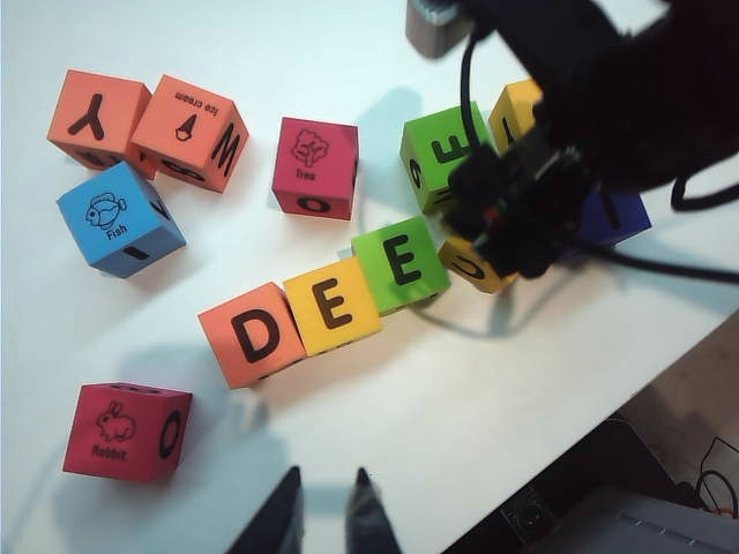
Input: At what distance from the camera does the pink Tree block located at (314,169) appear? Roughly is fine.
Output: Roughly 0.34 meters from the viewpoint.
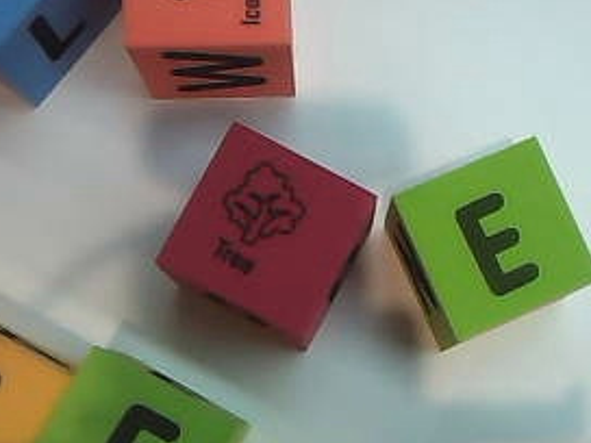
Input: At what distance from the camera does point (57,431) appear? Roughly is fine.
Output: Roughly 0.30 meters from the viewpoint.
